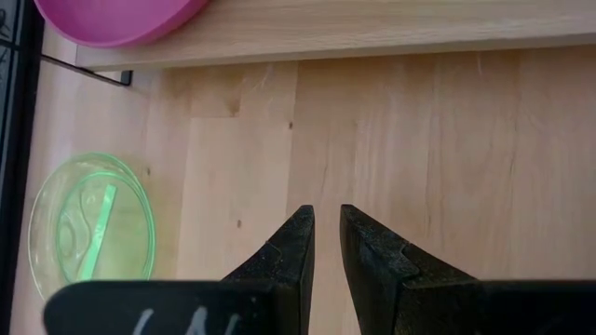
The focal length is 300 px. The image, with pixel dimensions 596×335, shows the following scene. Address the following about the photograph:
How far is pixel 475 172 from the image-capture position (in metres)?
0.180

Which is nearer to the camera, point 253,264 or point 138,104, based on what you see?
point 253,264

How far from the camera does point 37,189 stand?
31.2 centimetres

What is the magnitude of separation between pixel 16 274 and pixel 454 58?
451mm

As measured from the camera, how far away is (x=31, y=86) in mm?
315

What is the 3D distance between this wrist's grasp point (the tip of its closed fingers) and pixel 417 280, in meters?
0.054

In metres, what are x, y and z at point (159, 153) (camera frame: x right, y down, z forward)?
(-0.122, -0.015, 0.261)

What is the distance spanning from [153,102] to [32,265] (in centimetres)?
21.7

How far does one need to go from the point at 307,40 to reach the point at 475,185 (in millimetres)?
132

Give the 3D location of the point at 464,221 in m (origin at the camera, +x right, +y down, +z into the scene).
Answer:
(0.098, 0.030, 0.180)

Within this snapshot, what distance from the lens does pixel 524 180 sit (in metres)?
0.171

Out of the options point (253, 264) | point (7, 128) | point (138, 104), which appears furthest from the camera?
point (7, 128)

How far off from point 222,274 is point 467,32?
22.3 centimetres

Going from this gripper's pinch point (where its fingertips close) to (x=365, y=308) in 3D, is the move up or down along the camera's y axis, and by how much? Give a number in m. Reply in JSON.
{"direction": "down", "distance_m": 0.018}

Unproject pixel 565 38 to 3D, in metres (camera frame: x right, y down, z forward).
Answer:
(0.122, -0.061, 0.137)

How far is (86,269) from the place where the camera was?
281 mm

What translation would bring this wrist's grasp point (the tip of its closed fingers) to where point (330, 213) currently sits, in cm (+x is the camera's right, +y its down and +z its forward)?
(1.0, 1.0, 9.8)

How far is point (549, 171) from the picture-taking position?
16.8 centimetres

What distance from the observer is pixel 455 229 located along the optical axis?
181mm

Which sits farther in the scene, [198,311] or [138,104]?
[138,104]

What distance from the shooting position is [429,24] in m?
0.153

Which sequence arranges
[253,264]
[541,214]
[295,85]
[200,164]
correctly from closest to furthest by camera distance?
[253,264] → [541,214] → [295,85] → [200,164]

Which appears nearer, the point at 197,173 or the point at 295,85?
the point at 295,85

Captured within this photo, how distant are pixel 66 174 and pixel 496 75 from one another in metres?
0.374

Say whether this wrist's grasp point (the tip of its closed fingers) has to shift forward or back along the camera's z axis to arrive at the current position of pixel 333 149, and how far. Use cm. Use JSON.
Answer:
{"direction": "forward", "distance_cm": 10.0}

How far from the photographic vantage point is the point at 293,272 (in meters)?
0.061

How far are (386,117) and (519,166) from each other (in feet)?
0.268
